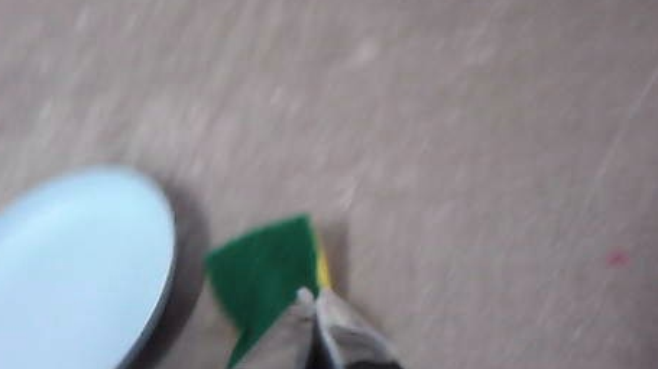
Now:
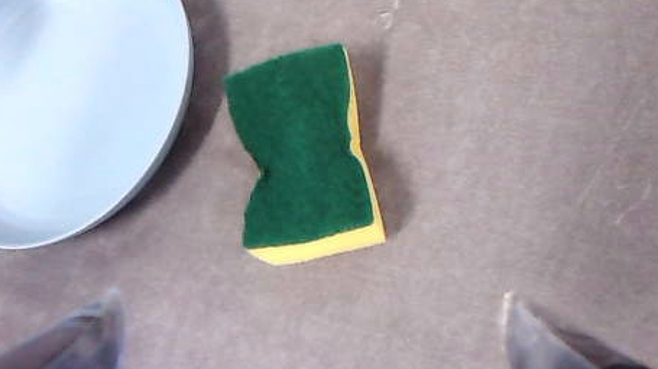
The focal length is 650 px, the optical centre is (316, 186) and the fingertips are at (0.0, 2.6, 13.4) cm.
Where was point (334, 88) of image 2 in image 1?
[303, 249]
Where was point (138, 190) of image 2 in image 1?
out of view
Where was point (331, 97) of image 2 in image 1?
[301, 257]
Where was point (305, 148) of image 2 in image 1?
[280, 301]
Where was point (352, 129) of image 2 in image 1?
[323, 284]
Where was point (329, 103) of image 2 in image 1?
[298, 262]
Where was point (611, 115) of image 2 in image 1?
[548, 247]
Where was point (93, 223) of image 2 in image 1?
out of view
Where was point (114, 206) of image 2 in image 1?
out of view
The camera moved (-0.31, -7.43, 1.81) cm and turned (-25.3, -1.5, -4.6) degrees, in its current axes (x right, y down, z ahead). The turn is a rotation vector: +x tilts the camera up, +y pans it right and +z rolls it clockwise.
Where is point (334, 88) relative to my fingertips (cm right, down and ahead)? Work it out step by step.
Match in image 1: (303, 249)
Lens distortion: small
Corrected for the turn = (303, 249) rotated by (25.3, 1.5, 4.6) degrees = (327, -48)
Shift in y = -48 - 88 = -136 px
Pixels from centre = -48 - 186 = -234 px
Depth = (focal length * move down - pixels from centre * move ahead) / shift = (650 * (-7.43) - (-234) * 1.81) / (-136) = (-4829.5 - (-423.54)) / (-136) = -4405.96 / (-136) = 32.4 cm
Right of the camera = (x - centre x) * depth / focal length = (334 - 316) * 32.4 / 650 = 0.9 cm
Down from the camera = (y - centre y) * depth / focal length = (88 - 186) * 32.4 / 650 = -4.9 cm
Offset = (right, down, depth) - fingertips = (0.9, -4.9, 32.4) - (0.0, 2.6, 13.4) = (0.9, -7.5, 19.0) cm
Would closing now pinch that exact spot? no
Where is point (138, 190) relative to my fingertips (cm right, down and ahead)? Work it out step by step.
Match in image 1: out of view, so can't triangulate
Estimated depth ~ 36.5 cm
Right of the camera = (x - centre x) * depth / focal length = (138 - 316) * 36.5 / 650 = -10.0 cm
Down from the camera = (y - centre y) * depth / focal length = (190 - 186) * 36.5 / 650 = 0.2 cm
Offset = (right, down, depth) - fingertips = (-10.0, 0.2, 36.5) - (0.0, 2.6, 13.4) = (-10.0, -2.4, 23.1) cm
Would closing now pinch that exact spot? no
